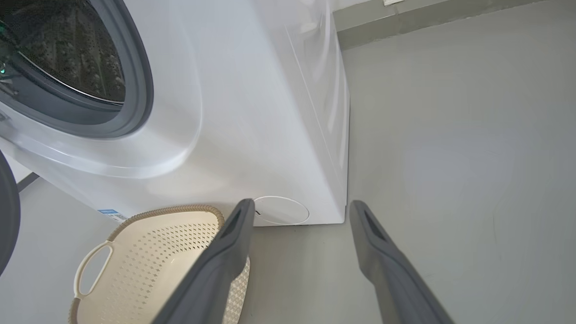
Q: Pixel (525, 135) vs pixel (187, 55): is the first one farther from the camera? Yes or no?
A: yes
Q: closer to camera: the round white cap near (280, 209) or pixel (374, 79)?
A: the round white cap near (280, 209)
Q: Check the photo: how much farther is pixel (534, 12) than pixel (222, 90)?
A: approx. 37.8 cm
